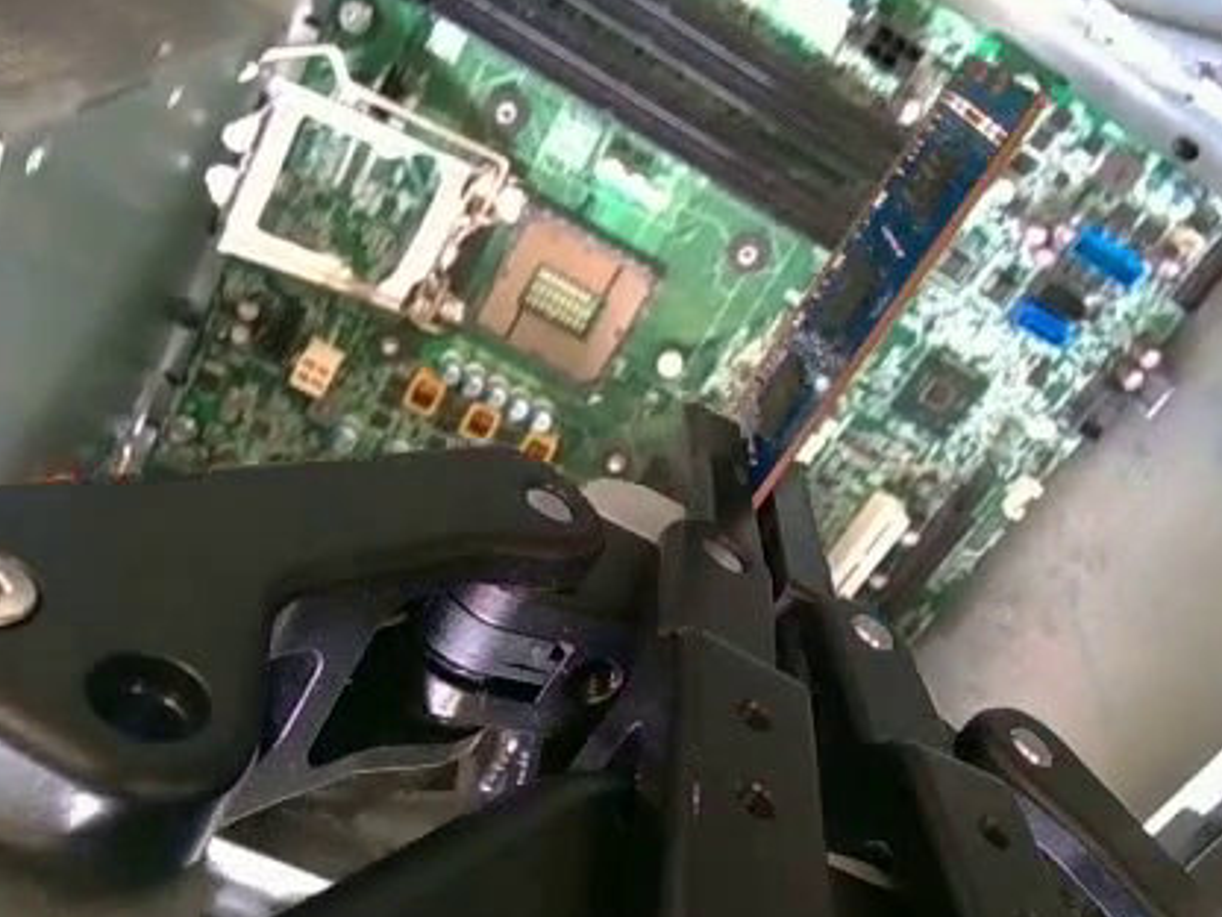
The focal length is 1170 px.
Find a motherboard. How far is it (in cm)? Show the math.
Position in the image: (594, 163)
Opposite edges: (253, 116), (1185, 312)
Size in pixels = √((1185 - 253)² + (312 - 116)²) = 952 px
Actual size ≈ 25.9 cm
Distance from the camera = focal length · actual size / size in pixels = 1170 · 25.9 / 952 = 31.8 cm
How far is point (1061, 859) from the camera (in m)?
0.106
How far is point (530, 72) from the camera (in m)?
0.301
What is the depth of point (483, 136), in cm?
30.8
